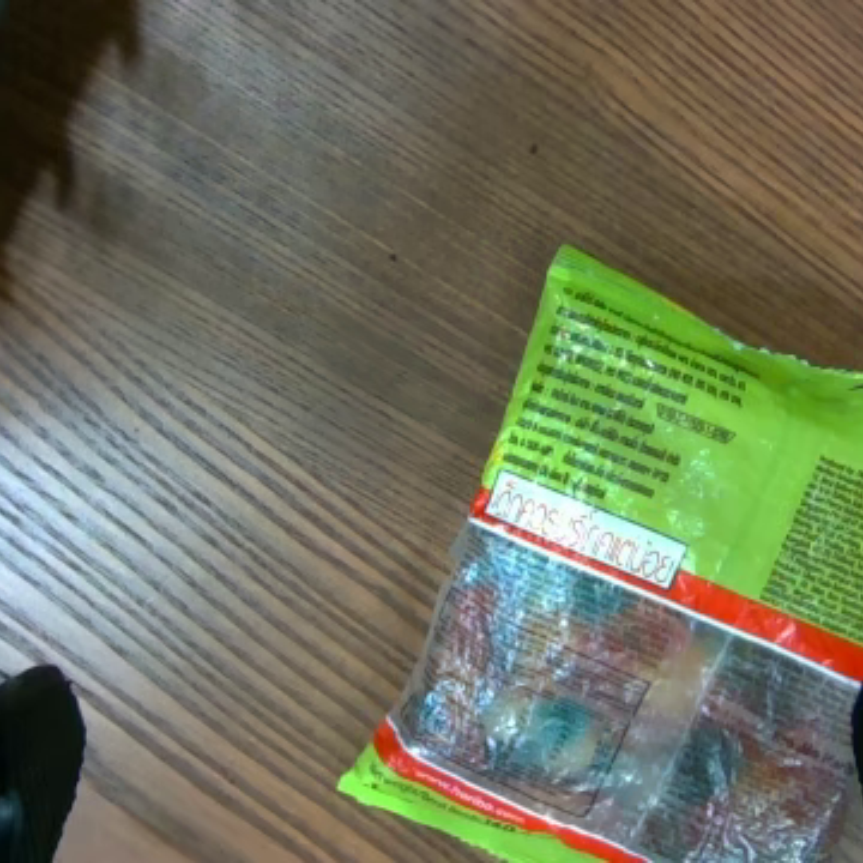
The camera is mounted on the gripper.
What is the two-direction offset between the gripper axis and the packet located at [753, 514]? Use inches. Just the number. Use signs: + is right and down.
2.7, 1.1
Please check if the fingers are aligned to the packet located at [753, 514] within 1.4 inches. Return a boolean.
False
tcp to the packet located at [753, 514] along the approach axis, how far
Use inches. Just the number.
3.5
